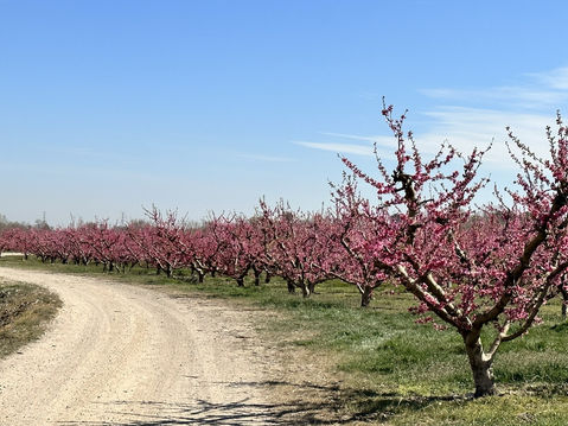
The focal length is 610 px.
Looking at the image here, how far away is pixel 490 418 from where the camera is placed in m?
10.2

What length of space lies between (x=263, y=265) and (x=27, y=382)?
27.0 m

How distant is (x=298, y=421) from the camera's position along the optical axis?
11.3 meters

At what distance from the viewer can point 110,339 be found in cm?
2013

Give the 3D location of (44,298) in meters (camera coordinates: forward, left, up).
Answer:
(31.87, 12.25, -4.37)

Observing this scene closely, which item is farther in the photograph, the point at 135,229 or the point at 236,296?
the point at 135,229

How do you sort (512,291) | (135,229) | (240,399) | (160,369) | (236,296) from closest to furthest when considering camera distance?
1. (512,291)
2. (240,399)
3. (160,369)
4. (236,296)
5. (135,229)

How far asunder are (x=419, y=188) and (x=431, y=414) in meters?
4.08

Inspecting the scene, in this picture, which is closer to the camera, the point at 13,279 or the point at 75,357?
the point at 75,357

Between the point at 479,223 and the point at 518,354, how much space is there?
10745 millimetres

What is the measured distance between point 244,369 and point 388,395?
440 cm

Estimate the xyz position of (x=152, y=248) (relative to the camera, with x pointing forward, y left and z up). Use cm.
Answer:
(5277, 1121, -304)

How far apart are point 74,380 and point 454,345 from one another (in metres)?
10.2

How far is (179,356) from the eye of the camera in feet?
57.3

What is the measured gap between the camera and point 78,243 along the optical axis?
2832 inches

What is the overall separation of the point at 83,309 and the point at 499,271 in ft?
70.9

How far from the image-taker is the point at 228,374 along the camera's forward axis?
600 inches

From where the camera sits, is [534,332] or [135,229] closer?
[534,332]

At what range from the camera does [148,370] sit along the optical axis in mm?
15625

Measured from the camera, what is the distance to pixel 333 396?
510 inches

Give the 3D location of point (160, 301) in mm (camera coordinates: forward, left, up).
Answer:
(31373, 6244, -4511)

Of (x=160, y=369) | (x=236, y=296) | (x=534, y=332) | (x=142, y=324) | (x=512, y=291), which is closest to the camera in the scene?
(x=512, y=291)

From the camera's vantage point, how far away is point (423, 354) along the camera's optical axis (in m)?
16.5
